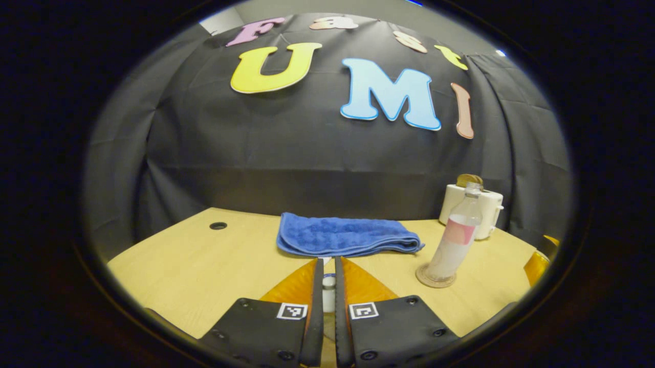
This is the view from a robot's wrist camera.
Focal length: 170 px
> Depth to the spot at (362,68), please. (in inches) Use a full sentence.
The range from the camera to the spot at (362,68) is 18.1 inches.
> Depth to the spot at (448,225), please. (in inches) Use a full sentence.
The range from the camera to the spot at (448,225) is 8.1 inches.
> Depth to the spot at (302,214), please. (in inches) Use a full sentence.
The range from the camera to the spot at (302,214) is 22.4 inches.
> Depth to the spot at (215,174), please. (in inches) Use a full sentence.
The range from the camera to the spot at (215,174) is 20.0 inches.
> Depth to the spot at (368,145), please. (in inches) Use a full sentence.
The range from the camera to the spot at (368,145) is 20.1 inches.
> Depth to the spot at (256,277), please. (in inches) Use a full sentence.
The range from the camera to the spot at (256,277) is 9.3 inches.
